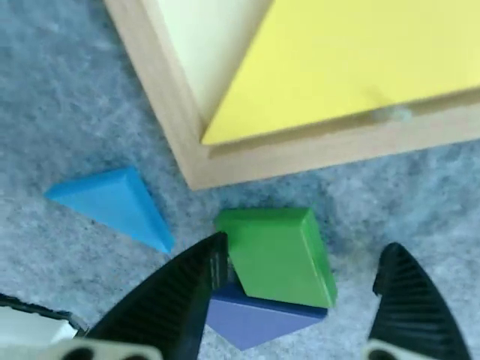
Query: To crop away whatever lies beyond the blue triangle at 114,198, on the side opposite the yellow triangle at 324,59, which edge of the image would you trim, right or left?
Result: left
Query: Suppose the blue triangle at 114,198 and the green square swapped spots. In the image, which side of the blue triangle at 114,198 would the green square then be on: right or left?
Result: left
